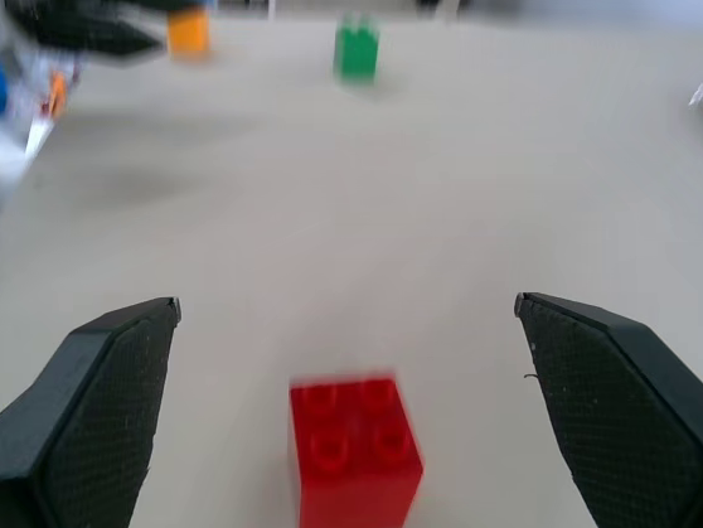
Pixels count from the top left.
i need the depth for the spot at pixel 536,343 Roughly 100 millimeters from the viewpoint.
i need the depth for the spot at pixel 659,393 Roughly 65 millimeters from the viewpoint.
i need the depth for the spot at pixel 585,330 Roughly 81 millimeters from the viewpoint.
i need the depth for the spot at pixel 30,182 Roughly 286 millimeters from the viewpoint.
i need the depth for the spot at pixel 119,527 Roughly 69 millimeters from the viewpoint.
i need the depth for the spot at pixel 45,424 Roughly 57 millimeters from the viewpoint.
